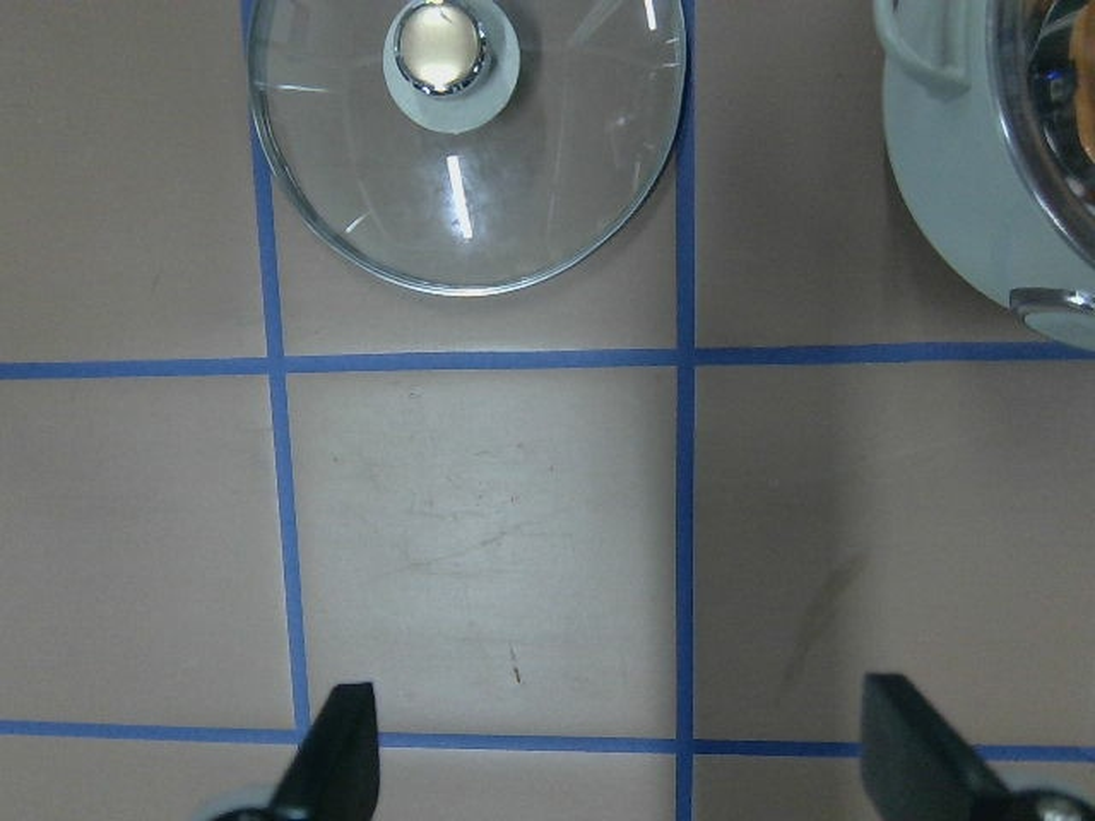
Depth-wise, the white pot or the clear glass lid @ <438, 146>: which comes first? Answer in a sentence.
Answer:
For the white pot versus the clear glass lid @ <438, 146>, closer to the camera is the white pot.
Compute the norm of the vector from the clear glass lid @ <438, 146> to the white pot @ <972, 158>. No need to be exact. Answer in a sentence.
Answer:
Going straight from the clear glass lid @ <438, 146> to the white pot @ <972, 158> covers 10 inches.
